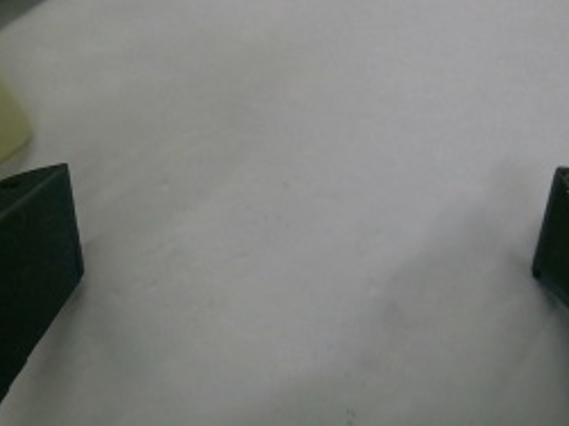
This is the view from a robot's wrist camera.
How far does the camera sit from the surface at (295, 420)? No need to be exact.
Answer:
Roughly 9 centimetres from the viewpoint.
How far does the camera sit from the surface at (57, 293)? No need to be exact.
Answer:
Roughly 8 centimetres from the viewpoint.
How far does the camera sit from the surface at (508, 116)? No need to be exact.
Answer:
Roughly 11 centimetres from the viewpoint.
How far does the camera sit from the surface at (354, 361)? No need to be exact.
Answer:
Roughly 9 centimetres from the viewpoint.
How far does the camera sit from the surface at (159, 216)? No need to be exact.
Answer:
Roughly 11 centimetres from the viewpoint.
